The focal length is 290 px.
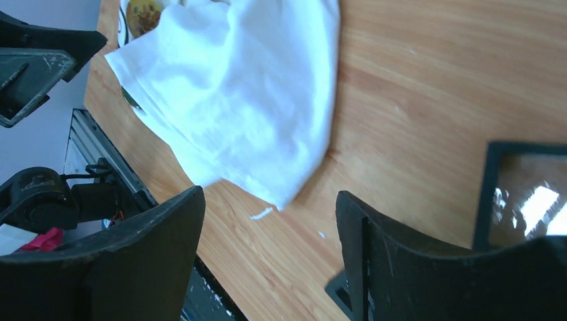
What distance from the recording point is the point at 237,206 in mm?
314

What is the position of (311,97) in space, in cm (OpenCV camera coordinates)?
(2.6, -5.0, 23.5)

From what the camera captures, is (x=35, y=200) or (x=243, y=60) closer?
(x=243, y=60)

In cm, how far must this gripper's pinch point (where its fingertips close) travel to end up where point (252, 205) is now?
15.6

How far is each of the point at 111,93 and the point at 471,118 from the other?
22.33 inches

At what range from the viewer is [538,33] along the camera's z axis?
16.0 cm

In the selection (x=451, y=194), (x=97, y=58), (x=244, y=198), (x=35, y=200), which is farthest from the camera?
(x=97, y=58)

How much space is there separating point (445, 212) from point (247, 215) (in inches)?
7.34

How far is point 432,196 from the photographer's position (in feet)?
0.635

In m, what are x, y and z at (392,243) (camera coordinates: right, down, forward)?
(0.030, 0.022, 0.076)

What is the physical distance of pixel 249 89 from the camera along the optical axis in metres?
0.229

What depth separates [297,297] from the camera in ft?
0.866

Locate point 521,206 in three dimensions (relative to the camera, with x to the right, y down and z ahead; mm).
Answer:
(136, 27, 160)

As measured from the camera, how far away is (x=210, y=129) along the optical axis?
0.239m

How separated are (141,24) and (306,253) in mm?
258

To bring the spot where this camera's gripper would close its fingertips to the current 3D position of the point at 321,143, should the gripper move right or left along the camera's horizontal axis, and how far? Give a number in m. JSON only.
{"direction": "right", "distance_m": 0.039}

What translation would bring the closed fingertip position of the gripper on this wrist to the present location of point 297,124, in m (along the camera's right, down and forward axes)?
(0.019, -0.046, 0.085)

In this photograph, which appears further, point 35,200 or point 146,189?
point 146,189

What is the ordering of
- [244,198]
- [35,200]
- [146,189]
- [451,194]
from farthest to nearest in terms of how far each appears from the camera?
[146,189] → [35,200] → [244,198] → [451,194]

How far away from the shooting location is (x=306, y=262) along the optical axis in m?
0.258

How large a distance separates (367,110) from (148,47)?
203mm

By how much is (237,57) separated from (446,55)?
0.487ft

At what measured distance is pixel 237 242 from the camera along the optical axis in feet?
1.031

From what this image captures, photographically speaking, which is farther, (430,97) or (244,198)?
(244,198)

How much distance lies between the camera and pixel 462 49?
7.17 inches

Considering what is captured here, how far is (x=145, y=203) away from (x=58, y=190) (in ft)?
0.374

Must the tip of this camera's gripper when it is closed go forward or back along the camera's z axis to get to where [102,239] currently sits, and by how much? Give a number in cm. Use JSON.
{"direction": "back", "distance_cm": 6.6}
